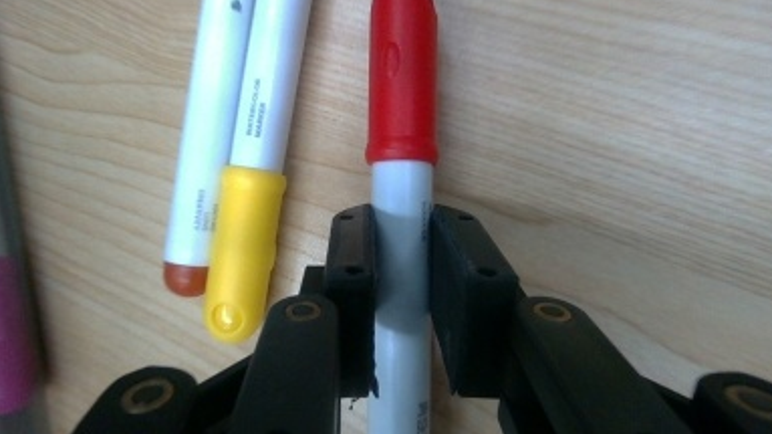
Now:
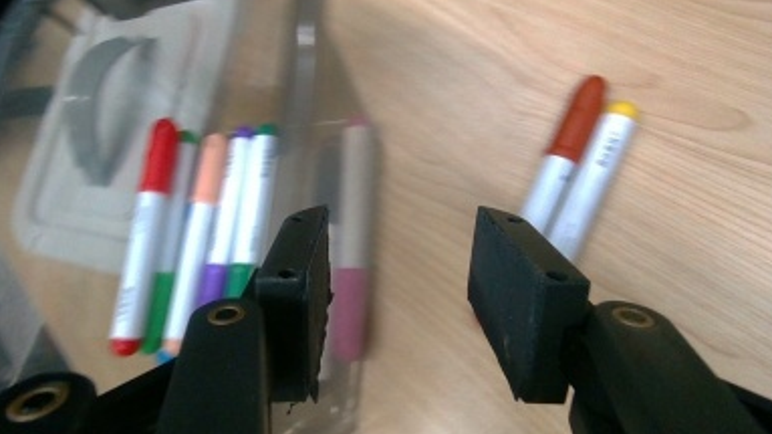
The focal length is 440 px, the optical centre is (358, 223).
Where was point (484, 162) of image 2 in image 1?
[144, 24]
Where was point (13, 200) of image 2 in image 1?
out of view
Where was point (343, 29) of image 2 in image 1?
out of view
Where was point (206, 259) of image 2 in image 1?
out of view
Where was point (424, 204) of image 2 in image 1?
[76, 123]
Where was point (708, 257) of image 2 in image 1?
[491, 78]
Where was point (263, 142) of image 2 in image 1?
out of view
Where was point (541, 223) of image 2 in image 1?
[220, 96]
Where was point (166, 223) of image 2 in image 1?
out of view
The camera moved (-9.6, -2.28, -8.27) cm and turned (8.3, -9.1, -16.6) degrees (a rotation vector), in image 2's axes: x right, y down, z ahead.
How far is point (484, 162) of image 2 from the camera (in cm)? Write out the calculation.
Match in image 1: (144, 24)
Lens distortion: small
Corrected for the turn = (144, 24) rotated by (-8.3, 9.1, 16.6) degrees = (282, 67)
Disparity in x = 282 - 484 = -202 px
Pixels from centre = 282 - 358 = -76 px
Depth = (focal length × move right - pixels from centre × move ahead) / disparity = (440 × (-9.6) - (-76) × (-8.27)) / (-202) = (-4224 - 628.52) / (-202) = -4852.52 / (-202) = 24.0 cm
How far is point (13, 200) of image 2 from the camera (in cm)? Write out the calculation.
Match in image 1: out of view, so can't triangulate
Depth by eye ≈ 37.1 cm
